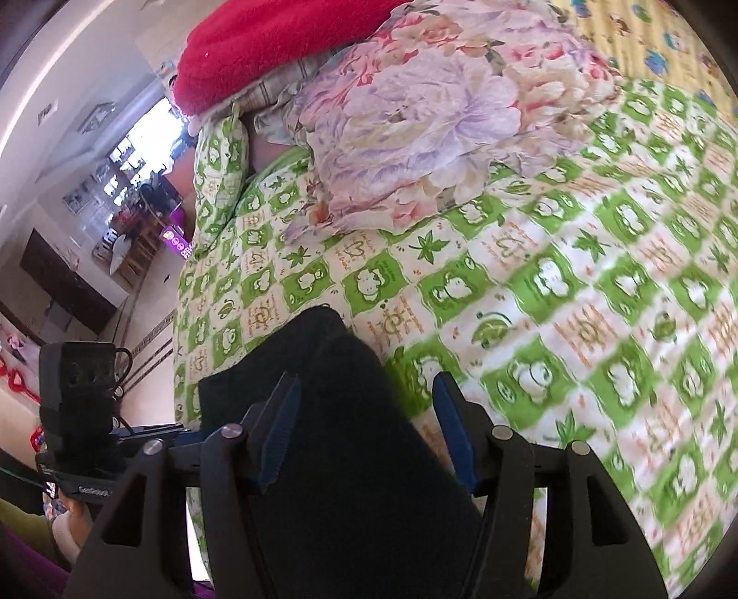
depth of the floral blanket at (415, 115) - 212 millimeters
distant one of pixel (271, 432), pixel (537, 418) - pixel (537, 418)
more remote of pixel (273, 212) and pixel (562, 229) - pixel (273, 212)
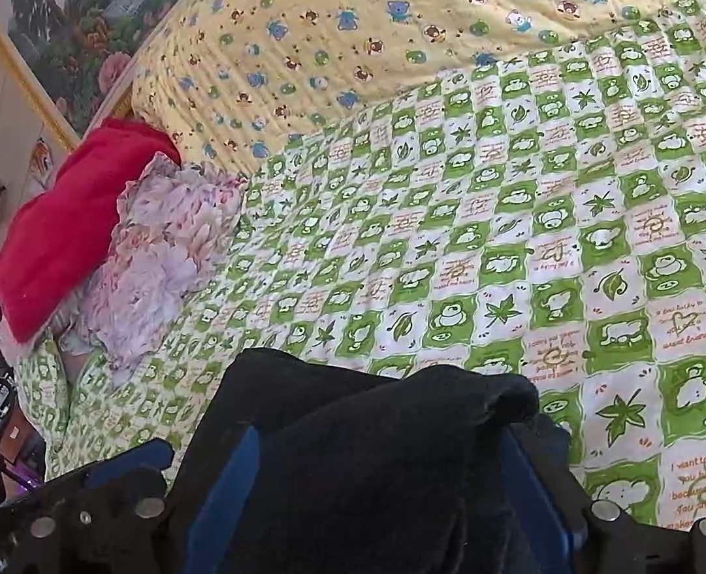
depth of the floral cloth at (159, 258) - 655 millimeters
distant one of pixel (285, 386), the yellow patterned quilt at (447, 3) - the yellow patterned quilt at (447, 3)
more remote of the red pillow at (68, 225) and the pants at (394, 493) - the red pillow
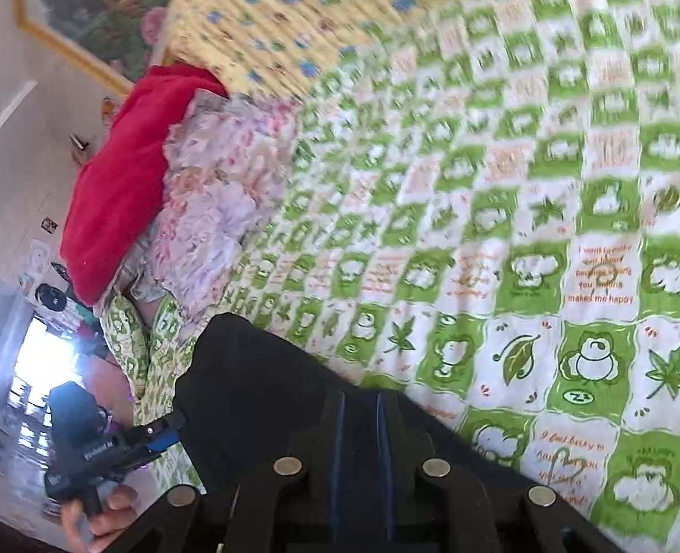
depth of the red pillow at (126, 182) - 541 millimeters
distant one of pixel (381, 314), pixel (503, 208) - pixel (381, 314)
more remote of pixel (500, 262) and pixel (212, 68) - pixel (212, 68)
